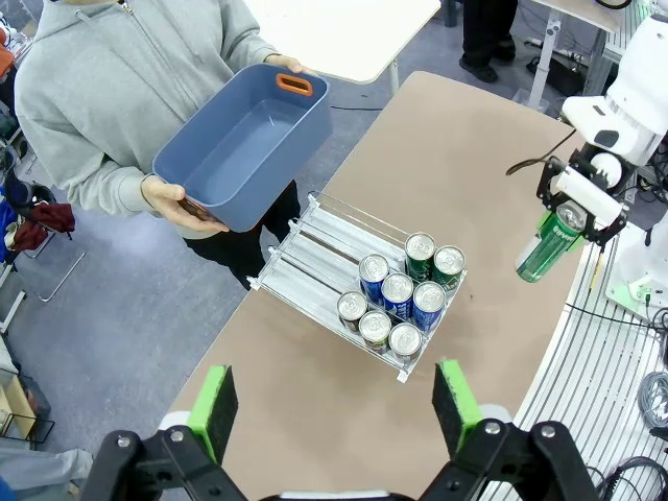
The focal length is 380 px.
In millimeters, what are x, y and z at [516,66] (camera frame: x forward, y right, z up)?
(2153, 1239, 1285)

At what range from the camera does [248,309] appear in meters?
0.776

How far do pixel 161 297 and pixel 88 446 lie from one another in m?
0.961

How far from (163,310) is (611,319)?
1.912m

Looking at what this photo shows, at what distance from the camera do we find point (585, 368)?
71.2 cm

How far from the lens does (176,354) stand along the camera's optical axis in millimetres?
1696

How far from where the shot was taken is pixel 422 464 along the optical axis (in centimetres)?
59.2

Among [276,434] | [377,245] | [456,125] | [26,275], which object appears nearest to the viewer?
[276,434]

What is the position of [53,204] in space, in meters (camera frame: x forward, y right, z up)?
(1.871, -1.763, 0.308)

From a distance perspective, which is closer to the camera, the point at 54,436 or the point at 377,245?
the point at 377,245

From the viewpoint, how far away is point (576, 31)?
7.309ft

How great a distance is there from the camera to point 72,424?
1.588m

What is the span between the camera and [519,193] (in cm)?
77.6

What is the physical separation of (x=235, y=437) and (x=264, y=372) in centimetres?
14.9

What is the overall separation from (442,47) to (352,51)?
66.39 inches

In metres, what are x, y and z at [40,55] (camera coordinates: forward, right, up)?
(0.390, -0.459, 0.307)

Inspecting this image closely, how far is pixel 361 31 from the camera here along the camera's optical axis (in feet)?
3.708

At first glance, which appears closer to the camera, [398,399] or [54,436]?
[398,399]

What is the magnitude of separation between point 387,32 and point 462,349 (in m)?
1.023

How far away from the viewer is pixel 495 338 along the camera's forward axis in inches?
26.10

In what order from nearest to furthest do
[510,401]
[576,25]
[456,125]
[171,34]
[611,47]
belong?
[171,34]
[510,401]
[456,125]
[611,47]
[576,25]

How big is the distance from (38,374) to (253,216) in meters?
2.264

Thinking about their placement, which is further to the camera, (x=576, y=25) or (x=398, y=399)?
(x=576, y=25)
